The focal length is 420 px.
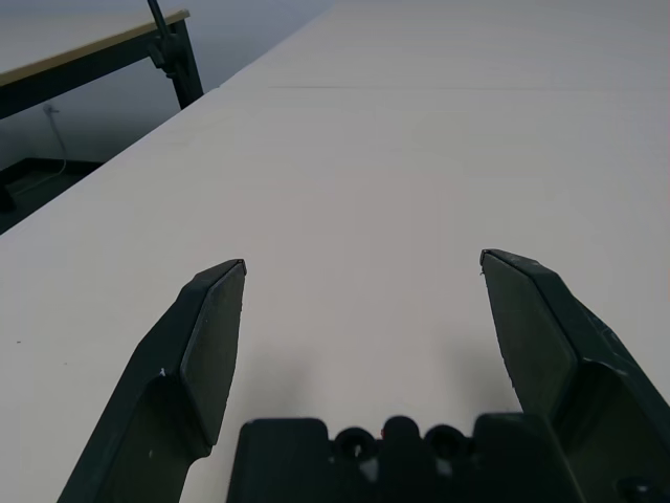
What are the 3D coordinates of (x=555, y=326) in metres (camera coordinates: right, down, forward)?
(0.045, 0.015, 0.085)

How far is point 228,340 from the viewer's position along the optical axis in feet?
0.35

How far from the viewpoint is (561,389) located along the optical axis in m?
0.08

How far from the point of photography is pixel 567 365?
7.9 centimetres

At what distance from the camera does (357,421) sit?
142 millimetres

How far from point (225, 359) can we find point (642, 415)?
0.282 ft

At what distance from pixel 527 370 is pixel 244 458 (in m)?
0.07

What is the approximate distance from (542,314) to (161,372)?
7.9 cm

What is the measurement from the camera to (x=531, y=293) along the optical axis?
0.10 meters

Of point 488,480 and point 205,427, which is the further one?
point 205,427

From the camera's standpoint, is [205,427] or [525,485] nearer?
[525,485]

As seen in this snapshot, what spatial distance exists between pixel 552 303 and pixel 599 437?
1.06 inches

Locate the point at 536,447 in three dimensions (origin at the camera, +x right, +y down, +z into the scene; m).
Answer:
(0.030, 0.029, 0.062)

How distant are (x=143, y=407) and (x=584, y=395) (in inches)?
3.25

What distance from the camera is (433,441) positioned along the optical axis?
0.219 feet

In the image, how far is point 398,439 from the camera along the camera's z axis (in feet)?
0.21

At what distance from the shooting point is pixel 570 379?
0.08m

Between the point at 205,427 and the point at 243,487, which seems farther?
the point at 205,427

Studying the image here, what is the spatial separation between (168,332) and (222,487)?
6.9 centimetres

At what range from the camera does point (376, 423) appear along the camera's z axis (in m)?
0.14

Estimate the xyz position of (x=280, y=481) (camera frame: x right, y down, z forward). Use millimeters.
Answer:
(-8, 33, 60)
